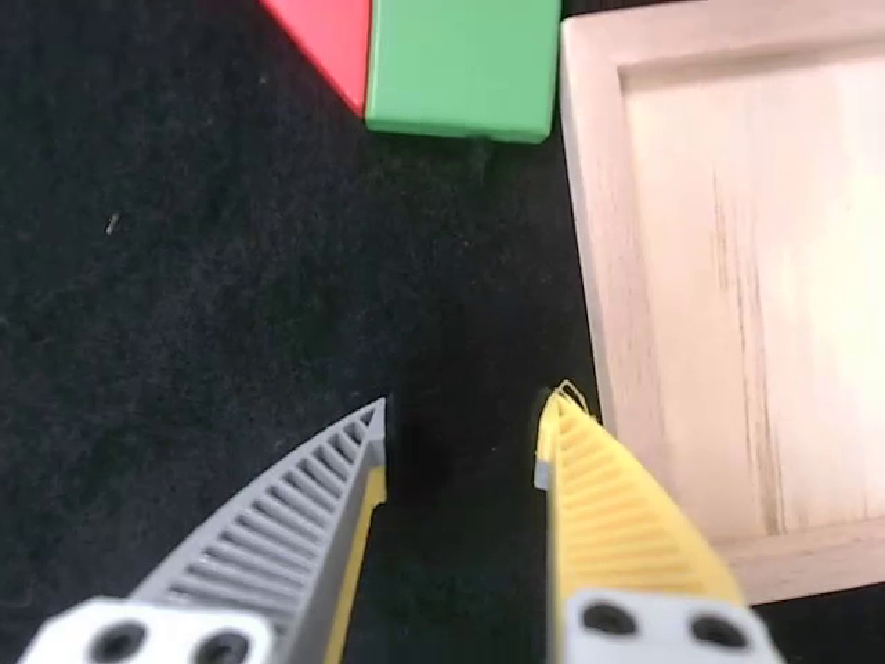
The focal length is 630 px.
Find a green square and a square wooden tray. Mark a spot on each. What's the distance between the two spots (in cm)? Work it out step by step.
Green square: at (459, 68), depth ≈ 11.6 cm
Square wooden tray: at (723, 121), depth ≈ 12.6 cm
Offset across the image ≈ 5.3 cm
Depth offset = 12.6 - 11.6 = 1.0 cm
Total distance = √(offset across the image² + depth offset²) = √(5.3² + 1.0²) = 5.4 cm
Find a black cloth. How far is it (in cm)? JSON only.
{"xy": [235, 266], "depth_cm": 12.4}
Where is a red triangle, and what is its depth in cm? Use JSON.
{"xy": [329, 28], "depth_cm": 11.4}
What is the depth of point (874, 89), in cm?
12.8
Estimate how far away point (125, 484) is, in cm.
12.5
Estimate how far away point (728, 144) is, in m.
0.126
